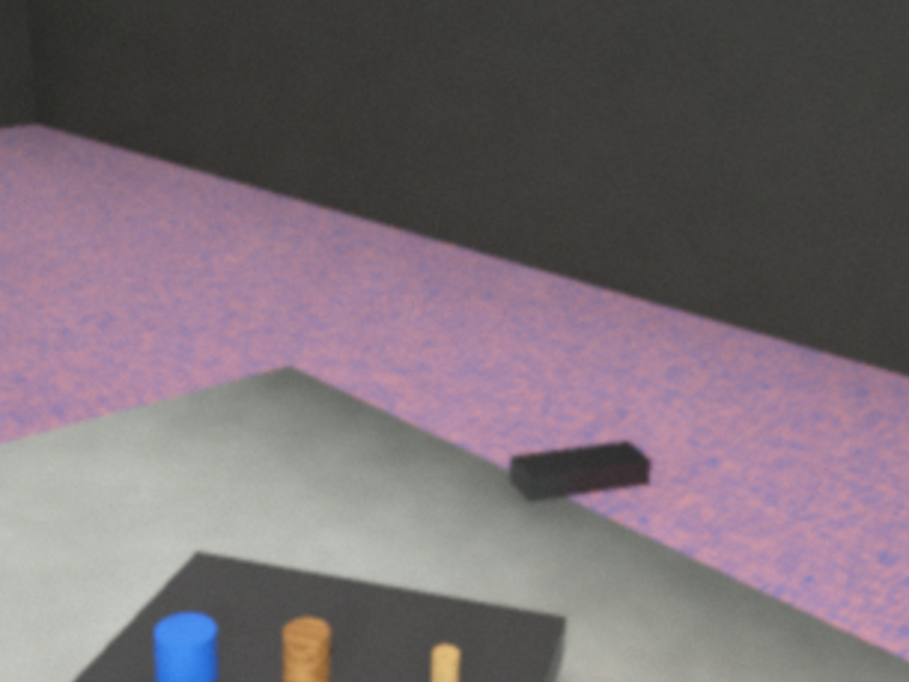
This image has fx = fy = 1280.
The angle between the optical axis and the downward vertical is 70°.
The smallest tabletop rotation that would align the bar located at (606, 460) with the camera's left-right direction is 21°.
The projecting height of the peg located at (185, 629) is 0.02 meters.
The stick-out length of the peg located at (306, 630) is 0.03 meters.
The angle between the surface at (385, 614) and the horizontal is 0°.
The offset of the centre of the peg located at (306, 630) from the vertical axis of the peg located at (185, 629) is 0.05 meters.
